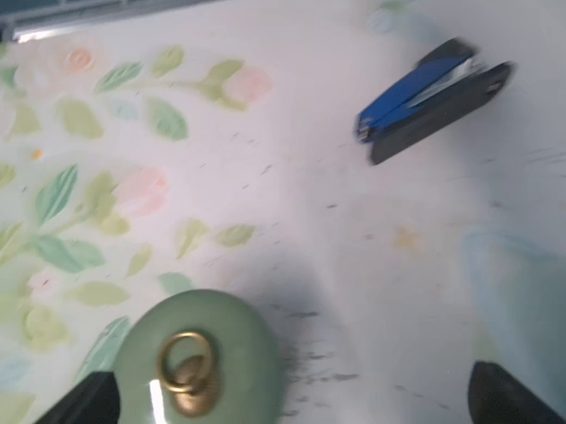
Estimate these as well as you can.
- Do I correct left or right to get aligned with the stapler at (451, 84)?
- Right.
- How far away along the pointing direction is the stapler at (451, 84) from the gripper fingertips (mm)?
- 253 mm.
